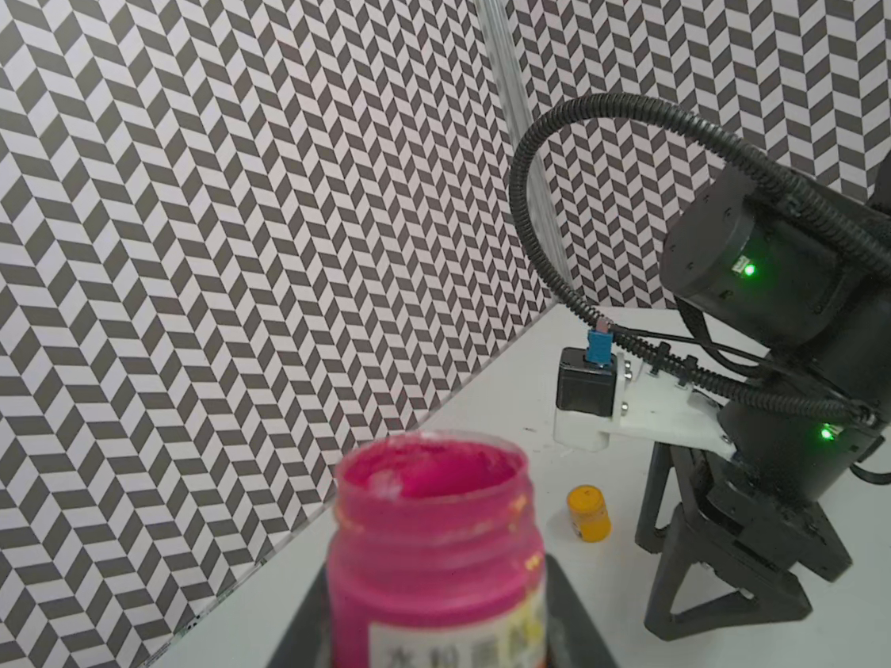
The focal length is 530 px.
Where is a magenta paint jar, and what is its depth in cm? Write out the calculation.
Position in the image: (449, 656)
Endpoints: (326, 569), (544, 569)
Apparent size = 544 - 326 = 218 px
True size ≈ 3.1 cm
Depth = focal length × true size / apparent size = 530 × 3.1 / 218 = 7.5 cm
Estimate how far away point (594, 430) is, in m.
0.29
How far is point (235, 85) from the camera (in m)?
0.59
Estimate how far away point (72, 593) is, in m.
0.51
